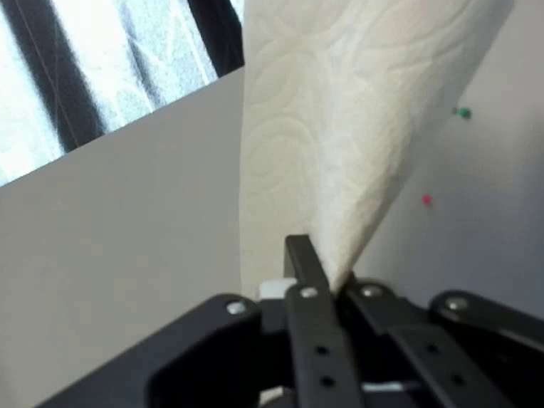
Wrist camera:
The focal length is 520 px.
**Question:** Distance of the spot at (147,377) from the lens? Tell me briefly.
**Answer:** Around 9.4cm.

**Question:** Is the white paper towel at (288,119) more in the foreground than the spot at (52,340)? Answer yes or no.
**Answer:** yes

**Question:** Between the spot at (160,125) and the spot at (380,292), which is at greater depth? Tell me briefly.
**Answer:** the spot at (160,125)

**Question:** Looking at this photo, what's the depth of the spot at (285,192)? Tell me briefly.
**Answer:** Maybe 16.8cm.

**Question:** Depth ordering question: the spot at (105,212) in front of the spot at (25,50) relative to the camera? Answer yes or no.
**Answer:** yes

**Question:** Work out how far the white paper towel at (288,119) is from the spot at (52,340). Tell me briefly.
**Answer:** Just about 27.3cm.

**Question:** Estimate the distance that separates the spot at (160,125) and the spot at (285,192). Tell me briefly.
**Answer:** The distance is about 13.4cm.

